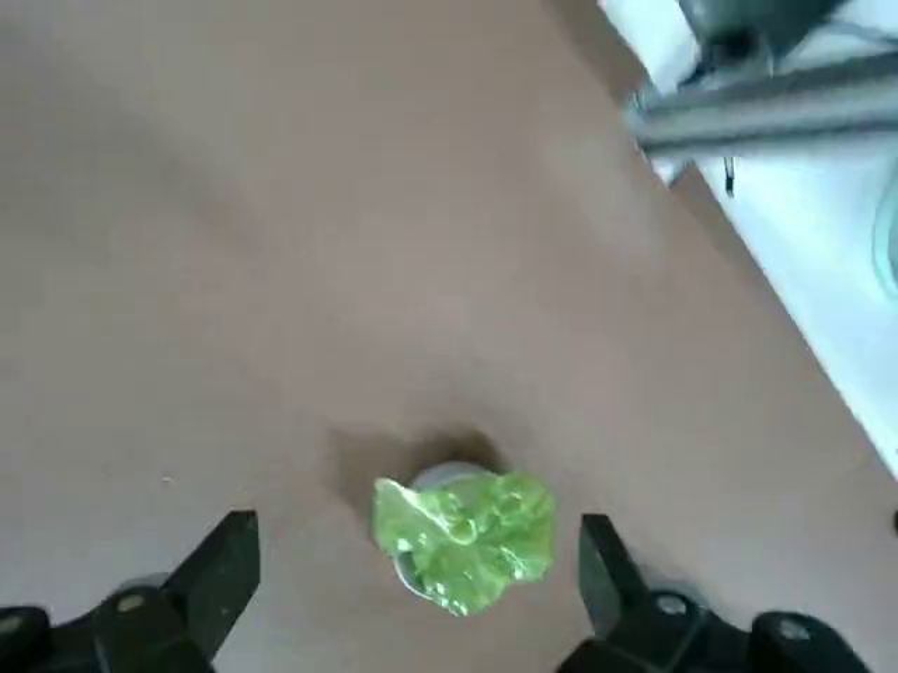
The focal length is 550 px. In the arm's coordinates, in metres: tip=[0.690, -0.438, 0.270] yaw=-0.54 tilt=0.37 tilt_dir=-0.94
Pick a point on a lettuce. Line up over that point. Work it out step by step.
Lettuce: pixel (463, 540)
Spot straight below the gripper: (322, 322)
Error right in the picture ≈ 0.086 m
Error up in the picture ≈ -0.162 m
Picture right, in the arm's axes = (cos(yaw), sin(yaw)) = (cos(-0.54), sin(-0.54)) = (0.858, -0.514)
Picture up, in the arm's axes = (-sin(yaw), cos(yaw)) = (0.514, 0.858)
Move = error right × picture right + error up × picture up = 0.086 × (0.858, -0.514) + (-0.162) × (0.514, 0.858) = (-0.009, -0.183) m
Goal = tip + move = (0.690, -0.438) + (-0.009, -0.183) = (0.681, -0.621) m
Length of the move = √((-0.009)² + (-0.183)²) = 0.183 m
Already lined up (within 0.02 m)? 0.183 ≥ 0.02, so no
